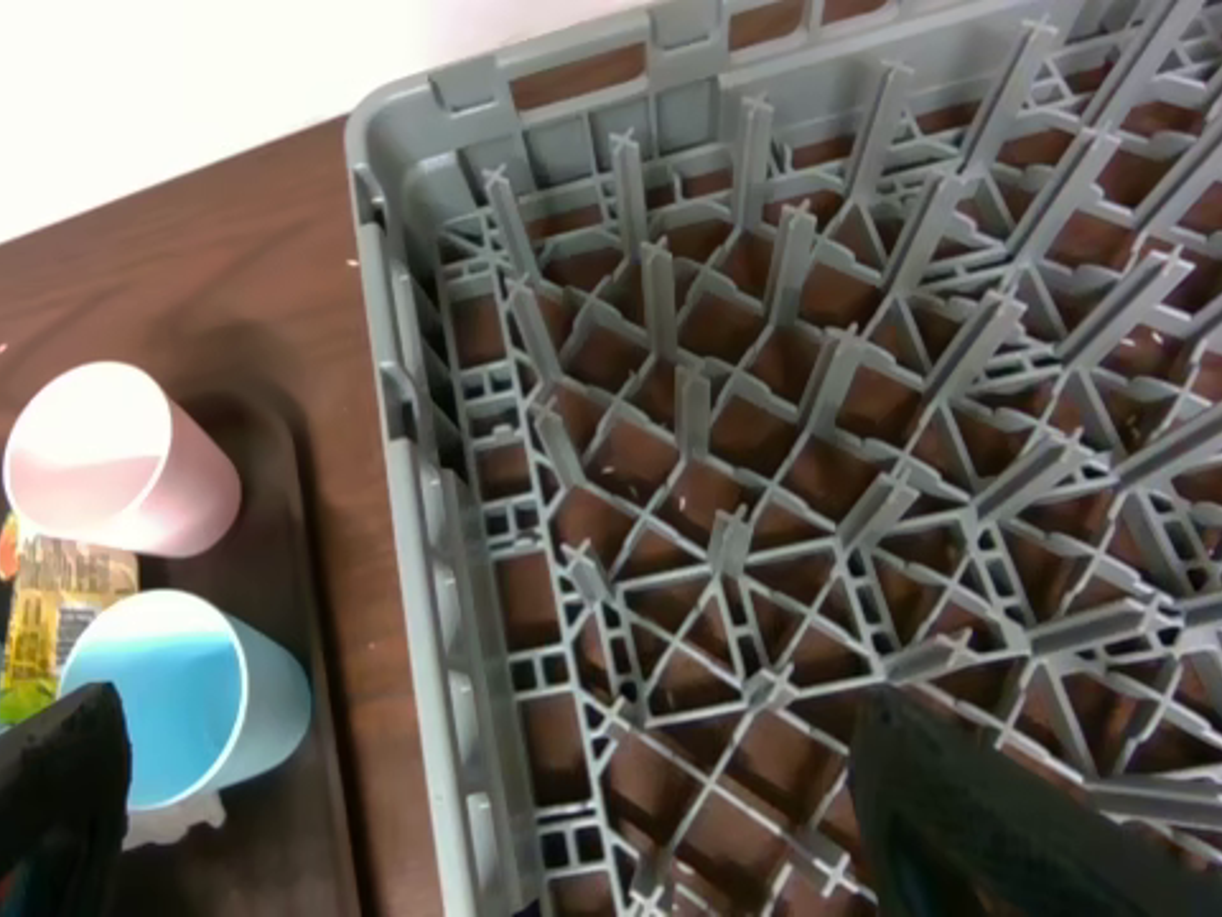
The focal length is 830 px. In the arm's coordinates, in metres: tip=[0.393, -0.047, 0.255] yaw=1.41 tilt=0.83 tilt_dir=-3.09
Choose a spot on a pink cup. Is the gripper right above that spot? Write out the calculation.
Pink cup: pixel (115, 459)
Spot straight below the gripper: (644, 773)
Gap right in the picture ≈ -0.229 m
Gap up in the picture ≈ 0.133 m
Picture right, in the arm's axes = (cos(yaw), sin(yaw)) = (cos(1.41), sin(1.41)) = (0.160, 0.987)
Picture up, in the arm's axes = (-sin(yaw), cos(yaw)) = (-0.987, 0.160)
Move = gap right × picture right + gap up × picture up = -0.229 × (0.160, 0.987) + 0.133 × (-0.987, 0.160) = (-0.168, -0.205) m
New position = tip + move = (0.393, -0.047) + (-0.168, -0.205) = (0.225, -0.252) m
Length of the move = √((-0.168)² + (-0.205)²) = 0.265 m
Lined up (within 0.02 m)? 0.265 ≥ 0.02, so no
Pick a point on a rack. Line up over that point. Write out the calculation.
Rack: pixel (843, 434)
Spot straight below the gripper: (644, 773)
Gap right in the picture ≈ 0.090 m
Gap up in the picture ≈ 0.132 m
Picture right, in the arm's axes = (cos(yaw), sin(yaw)) = (cos(1.41), sin(1.41)) = (0.160, 0.987)
Picture up, in the arm's axes = (-sin(yaw), cos(yaw)) = (-0.987, 0.160)
Move = gap right × picture right + gap up × picture up = 0.090 × (0.160, 0.987) + 0.132 × (-0.987, 0.160) = (-0.116, 0.110) m
New position = tip + move = (0.393, -0.047) + (-0.116, 0.110) = (0.277, 0.063) m
Length of the move = √((-0.116)² + 0.110²) = 0.160 m
Lined up to begin with (within 0.02 m)? 0.160 ≥ 0.02, so no
